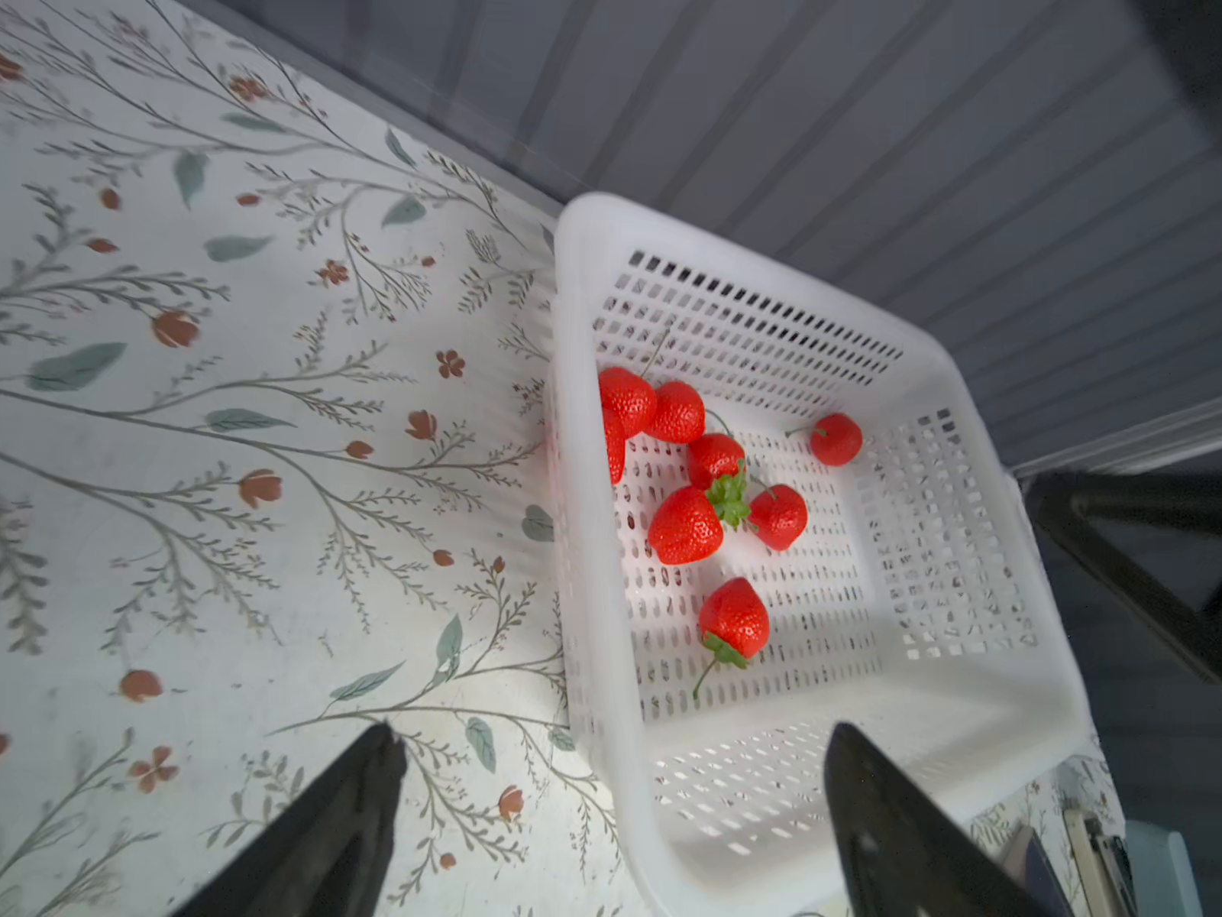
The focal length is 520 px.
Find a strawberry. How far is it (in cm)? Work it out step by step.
Pixel: (734, 622)
Edges: (702, 637), (767, 642)
Size in the image = sqrt((767 - 702)**2 + (642 - 637)**2) = 65 px
True size ~ 3.4 cm
Distance from the camera = focal length * true size / size in the image = 520 * 3.4 / 65 = 27.2 cm
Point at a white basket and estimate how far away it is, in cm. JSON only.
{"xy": [917, 644], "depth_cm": 37.8}
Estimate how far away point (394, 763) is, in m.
0.095
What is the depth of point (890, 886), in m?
0.077
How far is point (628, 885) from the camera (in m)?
0.237
